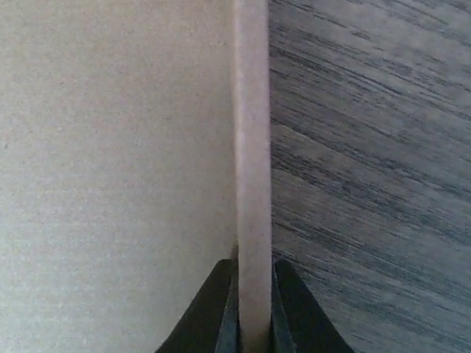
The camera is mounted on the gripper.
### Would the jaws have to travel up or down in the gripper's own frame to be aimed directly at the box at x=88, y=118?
Up.

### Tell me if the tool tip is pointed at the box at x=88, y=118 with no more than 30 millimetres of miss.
No.

